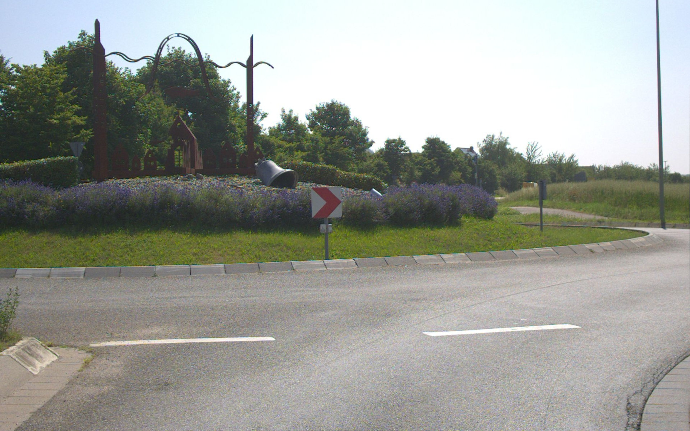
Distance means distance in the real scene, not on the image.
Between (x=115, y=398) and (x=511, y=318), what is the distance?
5540 mm

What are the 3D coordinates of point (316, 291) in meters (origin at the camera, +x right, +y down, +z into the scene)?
(-0.33, 0.99, 15.25)

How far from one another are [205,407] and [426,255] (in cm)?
1134

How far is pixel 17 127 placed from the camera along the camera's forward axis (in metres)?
57.8

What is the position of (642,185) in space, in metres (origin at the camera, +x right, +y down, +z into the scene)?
(13.31, -1.14, 54.78)

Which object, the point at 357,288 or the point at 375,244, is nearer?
the point at 357,288

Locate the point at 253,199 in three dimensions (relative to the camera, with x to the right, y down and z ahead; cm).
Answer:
(-164, -21, 2267)

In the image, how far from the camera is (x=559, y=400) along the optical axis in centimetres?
845

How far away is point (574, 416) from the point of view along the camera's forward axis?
26.2 ft

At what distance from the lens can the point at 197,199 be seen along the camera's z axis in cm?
2230

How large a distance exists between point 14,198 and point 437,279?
9.59 meters

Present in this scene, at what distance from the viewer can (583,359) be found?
10256mm

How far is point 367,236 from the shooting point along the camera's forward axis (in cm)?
2232

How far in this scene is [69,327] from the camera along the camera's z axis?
12257mm

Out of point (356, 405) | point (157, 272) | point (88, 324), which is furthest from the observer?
point (157, 272)

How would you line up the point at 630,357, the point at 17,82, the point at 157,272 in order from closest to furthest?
the point at 630,357, the point at 157,272, the point at 17,82

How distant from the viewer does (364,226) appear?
2303 cm

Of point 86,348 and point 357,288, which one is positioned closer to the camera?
point 86,348

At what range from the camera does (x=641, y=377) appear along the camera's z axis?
9393 mm

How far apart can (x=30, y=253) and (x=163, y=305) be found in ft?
24.4

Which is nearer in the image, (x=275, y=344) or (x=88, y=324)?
(x=275, y=344)

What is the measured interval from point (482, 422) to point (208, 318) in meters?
5.75

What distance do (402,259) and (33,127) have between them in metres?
42.1
